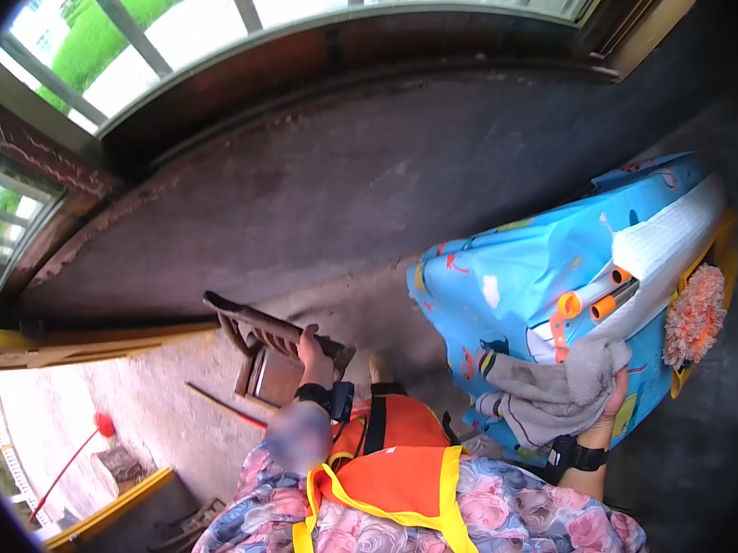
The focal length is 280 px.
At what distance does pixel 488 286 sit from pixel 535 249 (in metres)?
0.125

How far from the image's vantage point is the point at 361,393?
1.191m

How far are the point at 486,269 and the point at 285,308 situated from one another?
98.6cm

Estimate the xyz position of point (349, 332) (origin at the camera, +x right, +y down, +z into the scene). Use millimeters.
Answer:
(-87, 247, 1223)

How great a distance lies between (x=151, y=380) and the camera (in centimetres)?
118.2

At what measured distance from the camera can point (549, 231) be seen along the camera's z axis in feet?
0.921

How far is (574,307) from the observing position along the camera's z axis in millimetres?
305

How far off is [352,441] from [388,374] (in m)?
0.824

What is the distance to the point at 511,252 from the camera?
0.359 meters

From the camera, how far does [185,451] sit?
1.146 meters

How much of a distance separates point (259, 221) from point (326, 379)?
0.968 ft

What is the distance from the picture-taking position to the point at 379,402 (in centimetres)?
58.0

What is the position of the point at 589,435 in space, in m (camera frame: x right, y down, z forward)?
(0.314, 0.237, 0.266)

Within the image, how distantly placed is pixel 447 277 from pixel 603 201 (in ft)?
1.161

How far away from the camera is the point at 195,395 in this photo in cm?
119.3

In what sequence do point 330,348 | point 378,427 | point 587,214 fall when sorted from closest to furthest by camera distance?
point 587,214 → point 378,427 → point 330,348

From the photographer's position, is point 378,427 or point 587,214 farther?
point 378,427

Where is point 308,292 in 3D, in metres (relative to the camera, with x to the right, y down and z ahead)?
(-0.269, 0.073, 1.246)

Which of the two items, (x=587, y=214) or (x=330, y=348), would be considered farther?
(x=330, y=348)

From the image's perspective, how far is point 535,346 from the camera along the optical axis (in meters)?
0.369

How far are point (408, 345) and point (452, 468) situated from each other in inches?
38.58

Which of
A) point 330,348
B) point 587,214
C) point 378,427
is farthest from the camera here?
point 330,348
